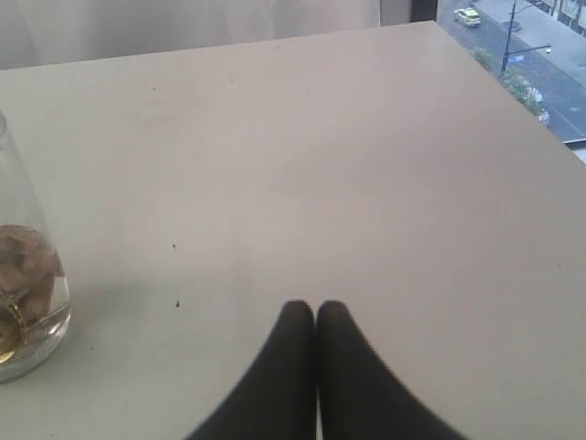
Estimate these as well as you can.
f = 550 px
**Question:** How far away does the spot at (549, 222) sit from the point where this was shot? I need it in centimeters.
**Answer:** 39.8

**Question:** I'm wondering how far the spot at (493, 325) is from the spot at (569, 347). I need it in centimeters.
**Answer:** 4.1

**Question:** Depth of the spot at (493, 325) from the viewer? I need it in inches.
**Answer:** 12.9

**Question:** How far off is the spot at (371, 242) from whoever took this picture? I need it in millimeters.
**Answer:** 394

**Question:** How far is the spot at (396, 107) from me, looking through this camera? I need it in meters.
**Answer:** 0.559

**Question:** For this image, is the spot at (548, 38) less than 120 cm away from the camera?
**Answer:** no

